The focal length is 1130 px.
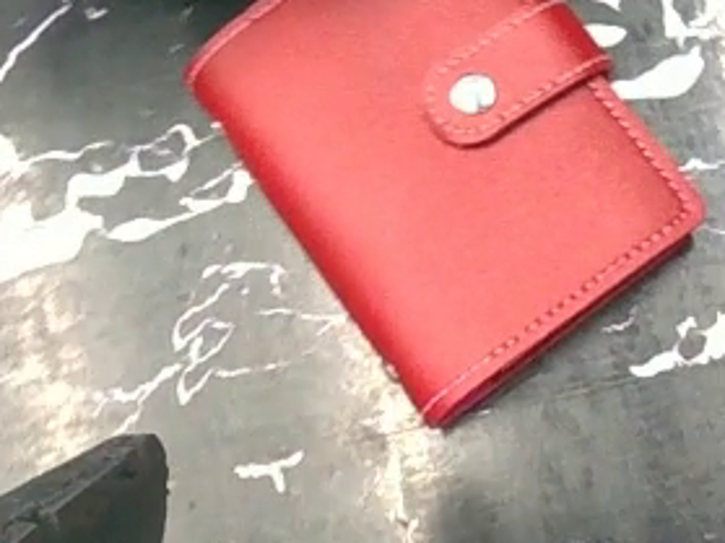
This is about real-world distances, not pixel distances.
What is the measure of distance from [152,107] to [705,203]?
0.457ft

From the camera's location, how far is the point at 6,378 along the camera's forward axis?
287 mm

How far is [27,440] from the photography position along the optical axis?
0.282 meters

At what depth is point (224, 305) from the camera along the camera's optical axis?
0.910 feet

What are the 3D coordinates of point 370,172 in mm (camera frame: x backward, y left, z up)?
(-258, -3, 22)

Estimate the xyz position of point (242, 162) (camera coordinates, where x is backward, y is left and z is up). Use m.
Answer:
(-0.276, 0.027, 0.026)

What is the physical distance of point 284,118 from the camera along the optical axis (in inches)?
10.43

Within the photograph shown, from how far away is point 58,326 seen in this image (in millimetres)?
287

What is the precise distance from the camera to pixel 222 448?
270mm

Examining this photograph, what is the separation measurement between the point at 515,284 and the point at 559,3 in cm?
6.6

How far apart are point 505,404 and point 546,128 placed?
63 mm

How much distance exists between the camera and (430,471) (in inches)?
10.10

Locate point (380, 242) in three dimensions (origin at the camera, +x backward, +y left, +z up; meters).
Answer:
(-0.254, -0.005, 0.006)

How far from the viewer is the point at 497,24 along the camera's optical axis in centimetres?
25.7

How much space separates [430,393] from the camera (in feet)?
0.808

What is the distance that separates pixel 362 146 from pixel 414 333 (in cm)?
4.5

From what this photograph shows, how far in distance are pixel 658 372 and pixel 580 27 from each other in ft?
0.265

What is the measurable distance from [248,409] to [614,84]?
11.6 cm
